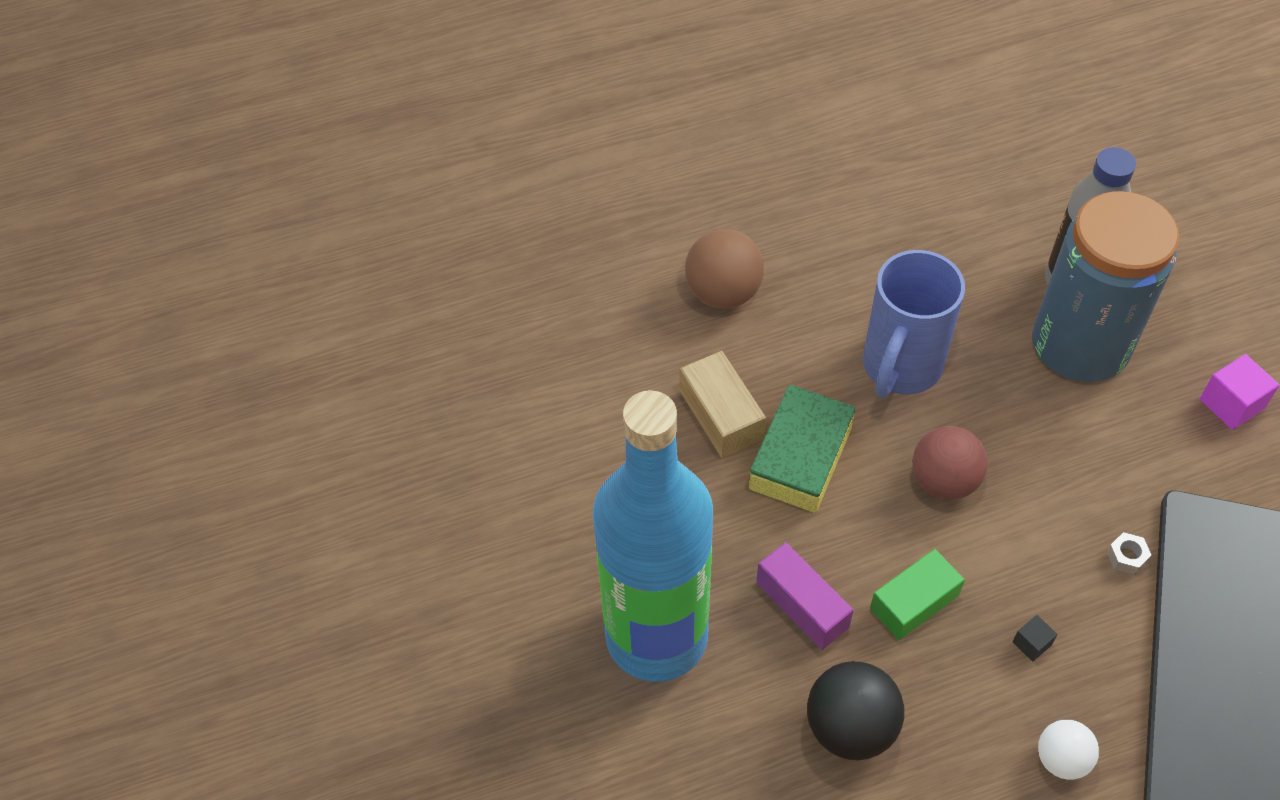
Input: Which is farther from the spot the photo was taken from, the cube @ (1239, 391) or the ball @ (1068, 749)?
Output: cube
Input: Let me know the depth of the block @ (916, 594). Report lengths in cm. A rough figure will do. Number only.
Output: 103
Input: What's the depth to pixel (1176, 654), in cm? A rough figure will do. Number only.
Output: 102
